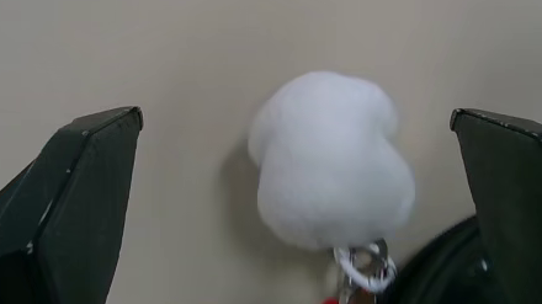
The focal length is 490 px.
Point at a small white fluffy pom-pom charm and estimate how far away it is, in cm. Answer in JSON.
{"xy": [331, 176], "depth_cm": 15.7}
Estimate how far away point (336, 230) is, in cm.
15.9
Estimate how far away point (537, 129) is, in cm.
7.8
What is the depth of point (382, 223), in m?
0.161
